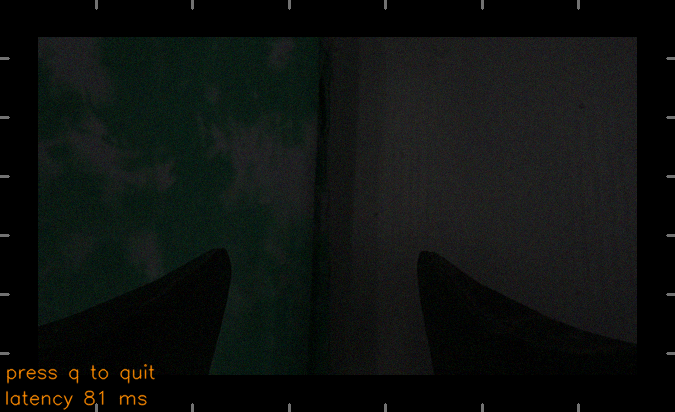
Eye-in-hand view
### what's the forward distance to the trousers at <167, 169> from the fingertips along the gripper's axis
6.9 cm.

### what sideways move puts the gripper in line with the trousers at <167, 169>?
Left: 8.2 cm.

